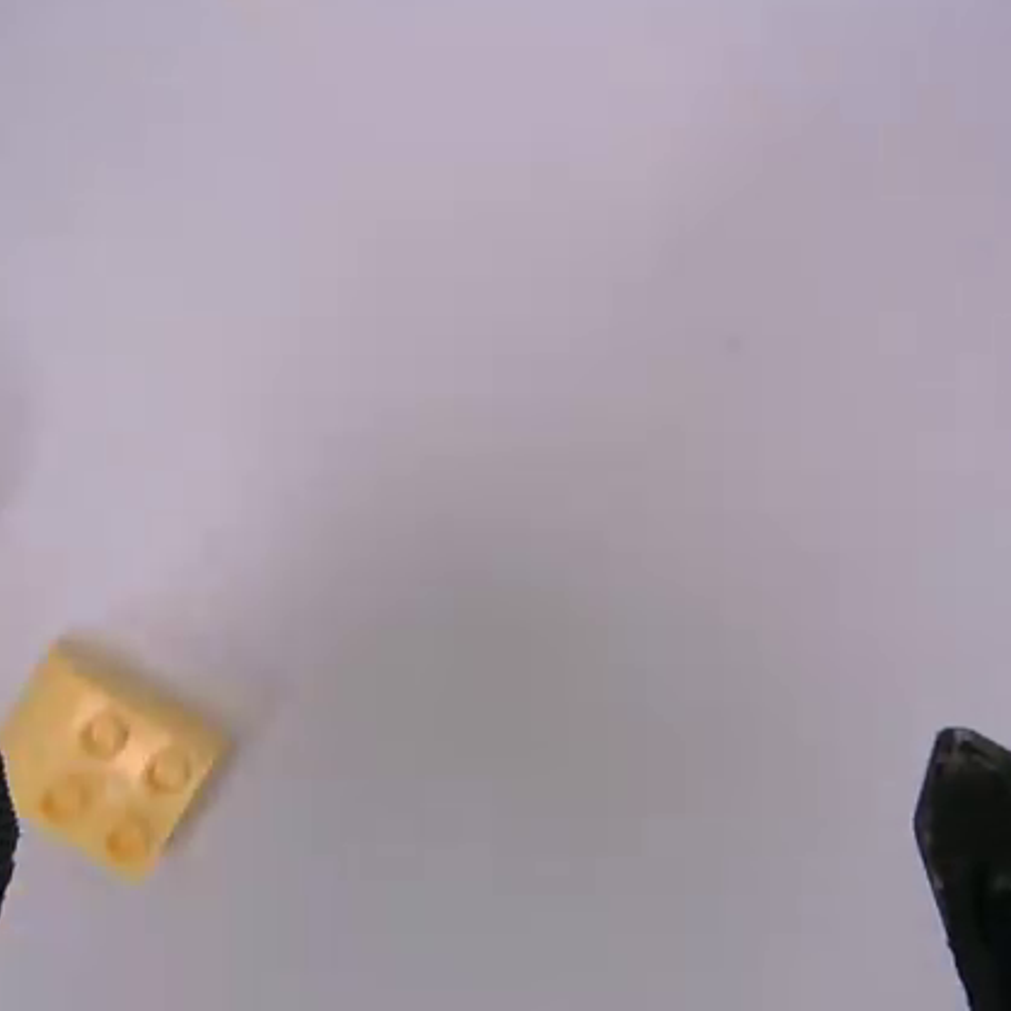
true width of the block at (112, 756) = 4.5 centimetres
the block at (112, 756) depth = 20.3 centimetres
